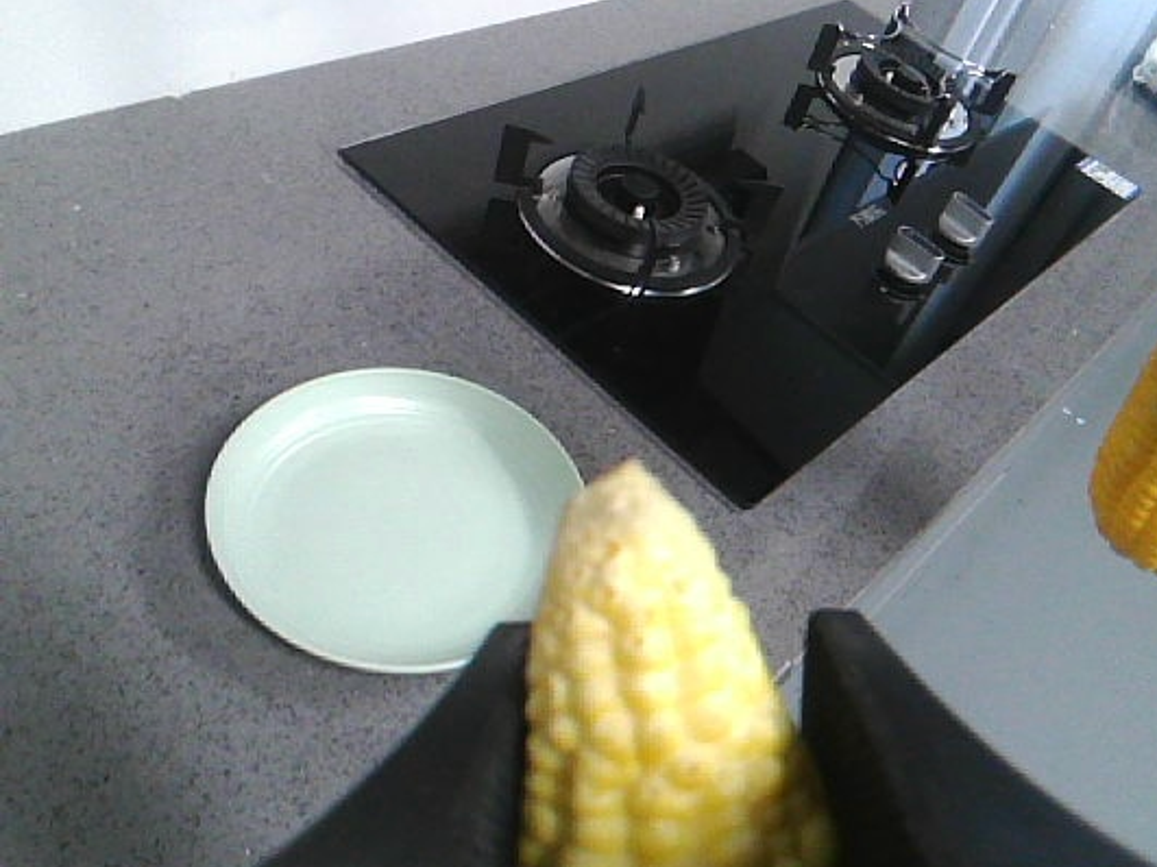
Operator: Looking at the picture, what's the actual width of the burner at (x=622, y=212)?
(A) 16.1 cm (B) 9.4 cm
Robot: (A) 16.1 cm
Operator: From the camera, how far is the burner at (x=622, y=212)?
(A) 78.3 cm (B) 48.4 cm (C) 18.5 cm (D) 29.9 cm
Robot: (A) 78.3 cm
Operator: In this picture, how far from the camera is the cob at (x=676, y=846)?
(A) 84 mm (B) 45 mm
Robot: (A) 84 mm
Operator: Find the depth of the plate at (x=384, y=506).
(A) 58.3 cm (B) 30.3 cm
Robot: (A) 58.3 cm
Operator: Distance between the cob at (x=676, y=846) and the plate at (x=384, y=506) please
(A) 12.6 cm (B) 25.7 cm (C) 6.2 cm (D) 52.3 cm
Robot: (D) 52.3 cm
